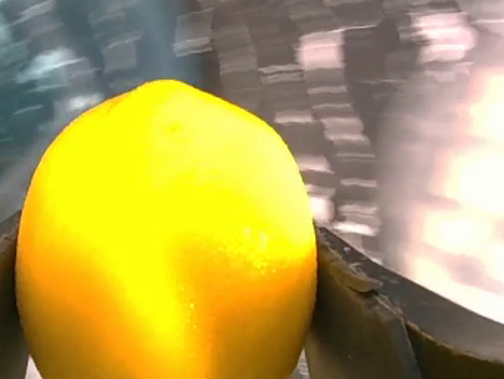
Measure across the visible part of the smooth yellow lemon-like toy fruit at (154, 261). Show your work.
True size ≈ 6.1 cm
Edge pixels: (21, 217), (310, 314)
Size in pixels = √((310 - 21)² + (314 - 217)²) = 305 px
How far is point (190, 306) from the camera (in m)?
0.100
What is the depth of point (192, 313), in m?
0.100
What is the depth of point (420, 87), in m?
0.452
